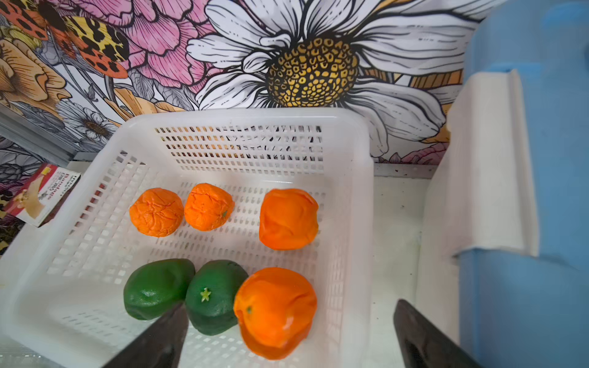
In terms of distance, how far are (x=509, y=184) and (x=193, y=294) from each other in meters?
0.258

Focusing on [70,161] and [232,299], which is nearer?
[232,299]

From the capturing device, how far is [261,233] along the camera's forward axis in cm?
25.0

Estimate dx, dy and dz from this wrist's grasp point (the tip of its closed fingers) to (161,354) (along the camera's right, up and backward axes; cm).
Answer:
(-4.8, -0.5, 2.0)

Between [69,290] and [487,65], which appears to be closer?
[487,65]

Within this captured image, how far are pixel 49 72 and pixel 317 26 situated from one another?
0.415m

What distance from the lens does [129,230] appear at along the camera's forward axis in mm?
310

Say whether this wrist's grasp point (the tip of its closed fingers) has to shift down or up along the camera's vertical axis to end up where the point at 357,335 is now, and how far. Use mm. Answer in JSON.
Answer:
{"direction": "down", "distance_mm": 42}

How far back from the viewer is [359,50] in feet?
0.658

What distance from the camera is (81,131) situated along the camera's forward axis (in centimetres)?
43.9

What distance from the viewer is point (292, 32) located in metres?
0.200

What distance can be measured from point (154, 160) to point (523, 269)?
16.49 inches

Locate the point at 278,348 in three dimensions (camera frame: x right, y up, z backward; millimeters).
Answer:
(-9, -124, -174)

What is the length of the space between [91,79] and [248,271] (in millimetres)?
355

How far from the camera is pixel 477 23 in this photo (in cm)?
16.5

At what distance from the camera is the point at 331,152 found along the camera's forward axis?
0.264m

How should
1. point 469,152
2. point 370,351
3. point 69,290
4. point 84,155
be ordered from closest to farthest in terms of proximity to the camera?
point 469,152 < point 370,351 < point 69,290 < point 84,155

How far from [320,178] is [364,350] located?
0.205 metres

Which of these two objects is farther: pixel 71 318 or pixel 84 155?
pixel 84 155

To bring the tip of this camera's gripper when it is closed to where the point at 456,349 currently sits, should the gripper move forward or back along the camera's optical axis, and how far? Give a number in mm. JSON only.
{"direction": "back", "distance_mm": 30}

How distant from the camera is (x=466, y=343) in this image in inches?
3.15

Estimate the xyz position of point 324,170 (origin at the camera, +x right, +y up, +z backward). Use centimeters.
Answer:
(4.9, 2.7, -29.2)

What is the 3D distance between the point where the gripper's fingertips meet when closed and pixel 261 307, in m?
0.098

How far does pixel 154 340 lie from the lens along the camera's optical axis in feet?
0.237

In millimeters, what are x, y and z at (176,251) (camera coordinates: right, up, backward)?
(-170, -84, -311)

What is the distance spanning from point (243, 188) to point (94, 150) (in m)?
0.429

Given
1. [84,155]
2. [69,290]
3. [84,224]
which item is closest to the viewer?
[69,290]
